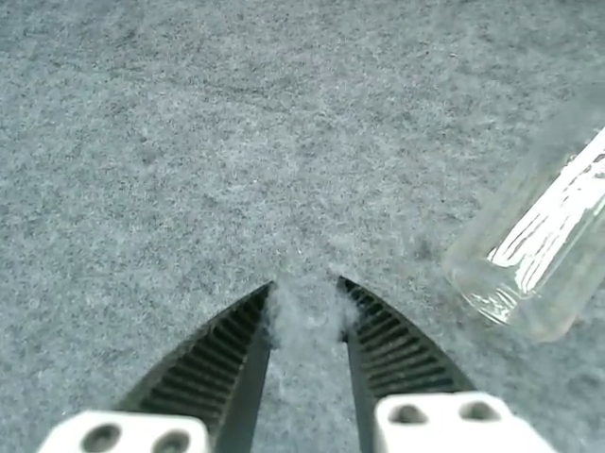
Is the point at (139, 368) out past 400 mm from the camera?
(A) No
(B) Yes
A
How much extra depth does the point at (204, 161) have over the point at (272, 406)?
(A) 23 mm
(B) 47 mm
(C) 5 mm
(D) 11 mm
B
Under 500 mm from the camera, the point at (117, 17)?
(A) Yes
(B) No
A
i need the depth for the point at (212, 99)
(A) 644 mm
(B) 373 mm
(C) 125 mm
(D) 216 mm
D
